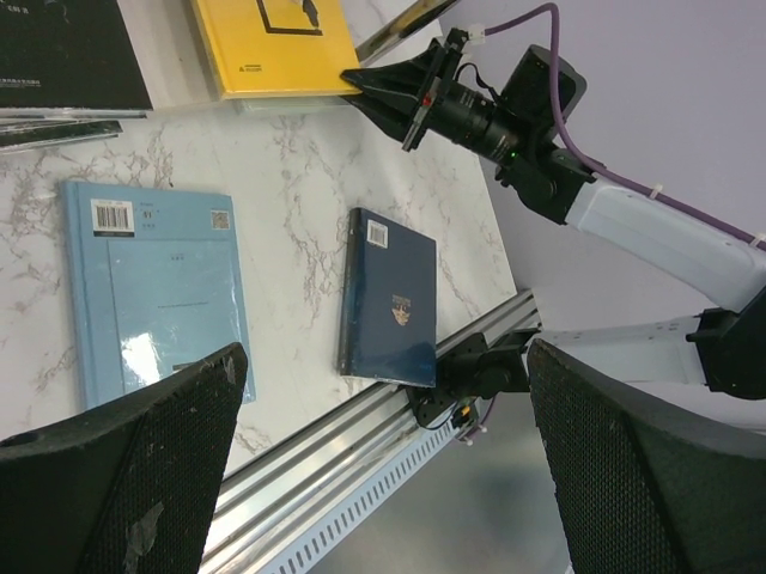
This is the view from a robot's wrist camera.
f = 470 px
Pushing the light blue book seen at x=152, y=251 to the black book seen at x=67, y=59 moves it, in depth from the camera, closer
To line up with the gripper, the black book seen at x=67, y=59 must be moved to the right in this image.
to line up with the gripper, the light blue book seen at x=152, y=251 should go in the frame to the right.
